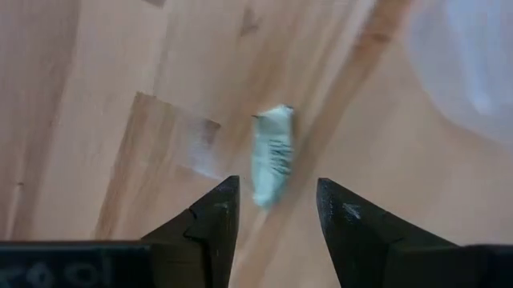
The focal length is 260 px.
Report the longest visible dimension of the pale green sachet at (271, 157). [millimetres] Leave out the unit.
53

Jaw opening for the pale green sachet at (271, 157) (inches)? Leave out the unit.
0.8

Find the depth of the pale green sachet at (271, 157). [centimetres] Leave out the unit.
13.6

